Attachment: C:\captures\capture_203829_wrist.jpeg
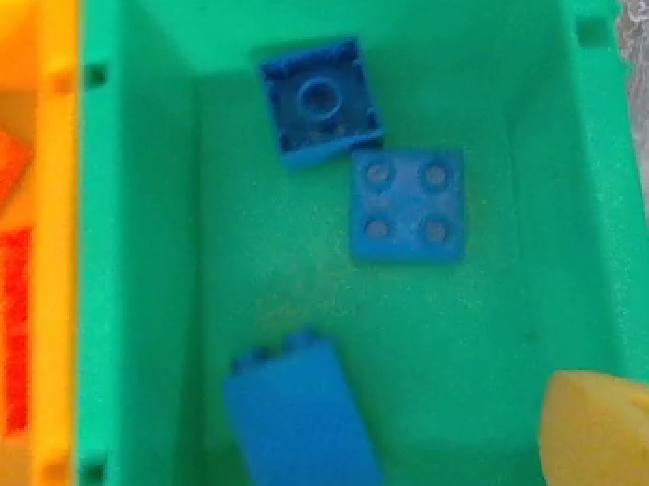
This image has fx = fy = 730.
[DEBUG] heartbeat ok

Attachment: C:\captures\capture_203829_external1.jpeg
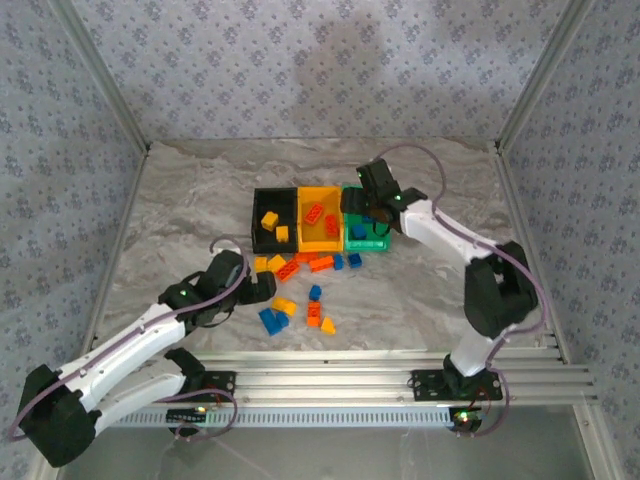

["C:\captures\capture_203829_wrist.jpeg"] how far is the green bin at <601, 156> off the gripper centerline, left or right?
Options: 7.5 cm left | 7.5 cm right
7.5 cm right
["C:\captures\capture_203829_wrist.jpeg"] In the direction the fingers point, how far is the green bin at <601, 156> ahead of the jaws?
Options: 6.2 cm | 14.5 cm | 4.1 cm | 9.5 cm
6.2 cm
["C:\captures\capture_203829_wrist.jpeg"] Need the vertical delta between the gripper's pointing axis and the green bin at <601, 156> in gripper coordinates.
0.5 cm up
